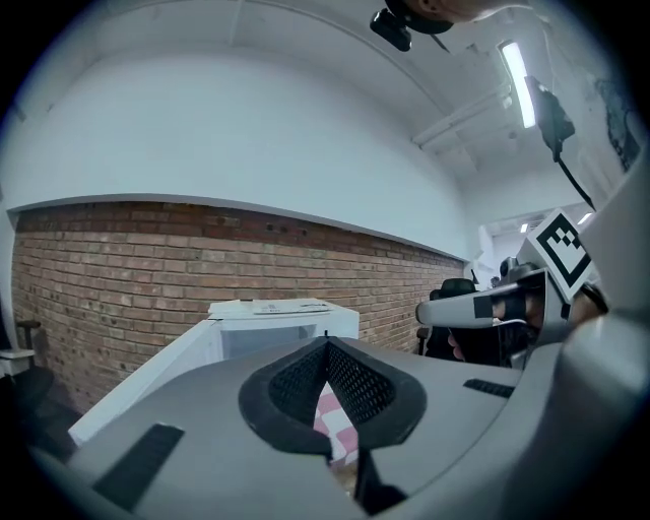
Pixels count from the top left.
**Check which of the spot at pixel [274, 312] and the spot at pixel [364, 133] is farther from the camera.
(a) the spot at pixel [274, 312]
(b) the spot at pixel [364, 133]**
b

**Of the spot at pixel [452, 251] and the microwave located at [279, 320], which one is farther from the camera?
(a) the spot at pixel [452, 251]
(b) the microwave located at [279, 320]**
a

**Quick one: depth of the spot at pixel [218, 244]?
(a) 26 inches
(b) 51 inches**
a

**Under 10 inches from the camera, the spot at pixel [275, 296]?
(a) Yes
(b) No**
b

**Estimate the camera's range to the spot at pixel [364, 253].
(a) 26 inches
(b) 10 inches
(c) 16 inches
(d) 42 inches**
d

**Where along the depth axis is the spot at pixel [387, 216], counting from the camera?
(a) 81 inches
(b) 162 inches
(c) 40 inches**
c

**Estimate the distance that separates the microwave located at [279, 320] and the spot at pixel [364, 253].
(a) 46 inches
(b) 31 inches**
b

